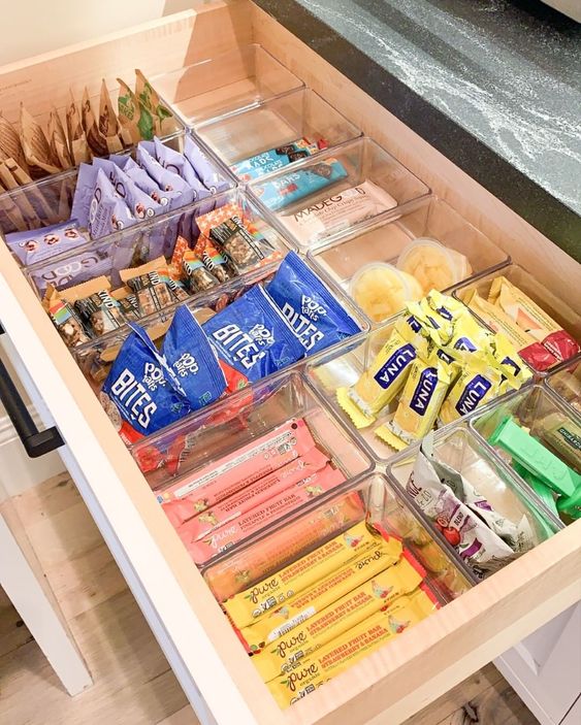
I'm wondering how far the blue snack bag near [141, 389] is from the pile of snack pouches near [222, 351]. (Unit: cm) roughly 8.4 centimetres
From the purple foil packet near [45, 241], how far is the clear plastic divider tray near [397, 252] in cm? roughly 35.7 centimetres
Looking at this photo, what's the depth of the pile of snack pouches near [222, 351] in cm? roughly 107.0 centimetres
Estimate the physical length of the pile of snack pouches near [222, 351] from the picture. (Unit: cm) roughly 23.1 centimetres
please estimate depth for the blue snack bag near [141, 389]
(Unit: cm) roughly 103.7 centimetres
